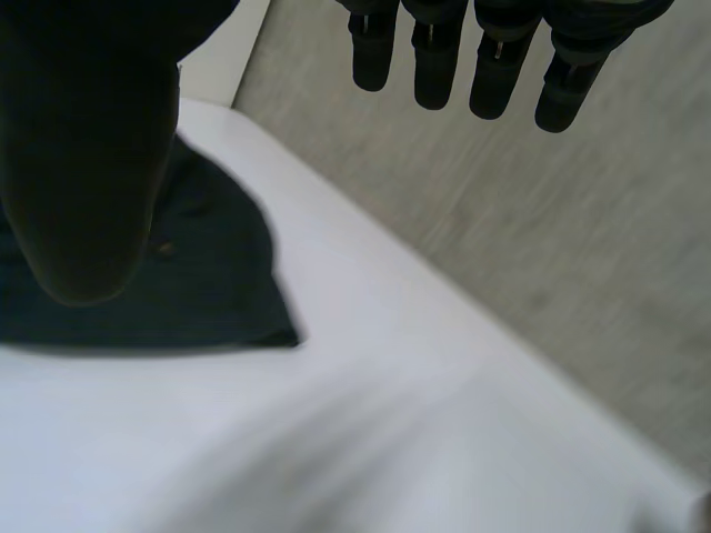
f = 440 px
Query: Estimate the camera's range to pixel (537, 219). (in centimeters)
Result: 67.1
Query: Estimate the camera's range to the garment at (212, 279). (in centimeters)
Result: 46.1
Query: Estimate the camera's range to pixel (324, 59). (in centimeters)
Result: 86.6
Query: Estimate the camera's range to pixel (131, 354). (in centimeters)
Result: 34.0
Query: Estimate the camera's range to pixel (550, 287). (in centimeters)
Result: 66.7
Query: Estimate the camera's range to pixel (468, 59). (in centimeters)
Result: 70.5
